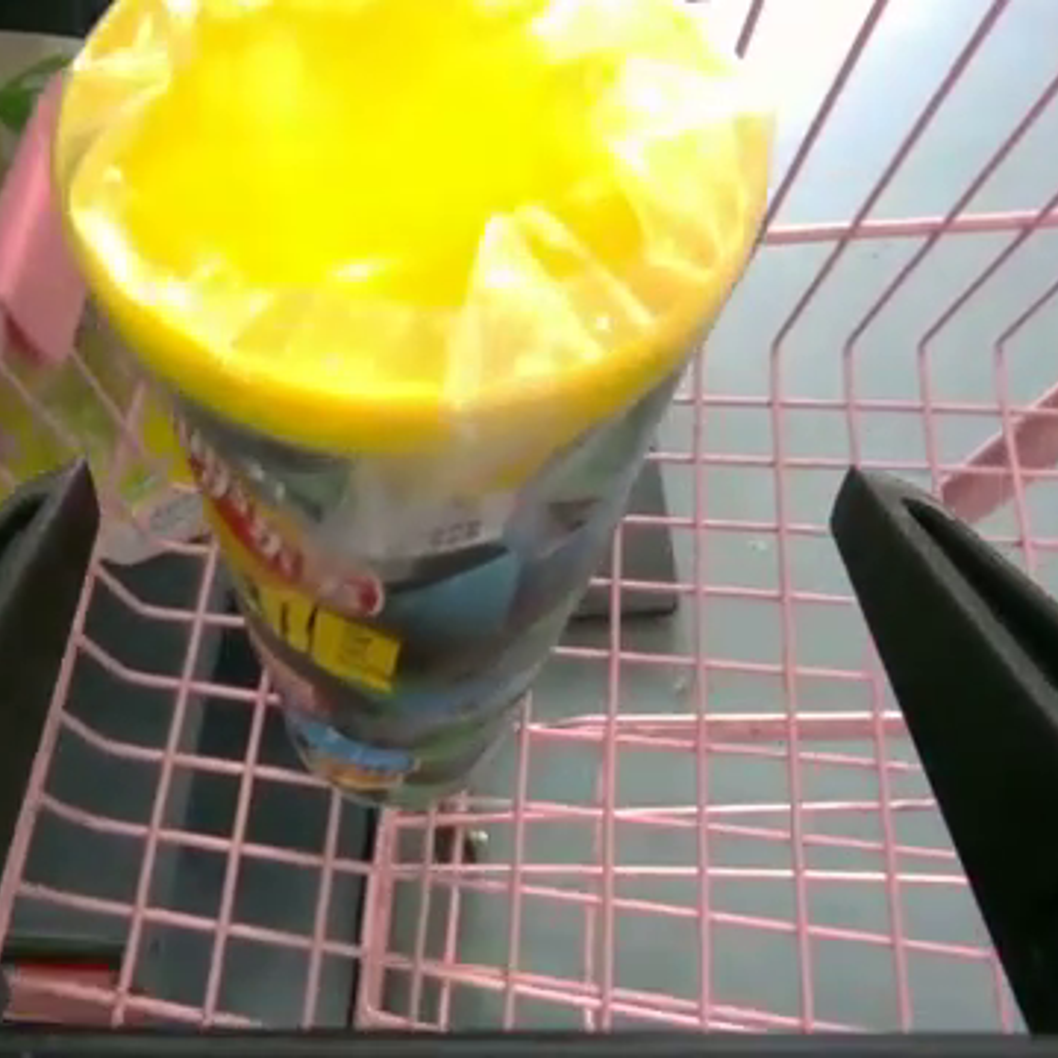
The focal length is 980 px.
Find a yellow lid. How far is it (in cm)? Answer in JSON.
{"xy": [412, 195], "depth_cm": 8.8}
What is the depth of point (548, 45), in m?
0.095
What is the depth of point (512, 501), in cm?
9.7
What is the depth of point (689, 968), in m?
0.733
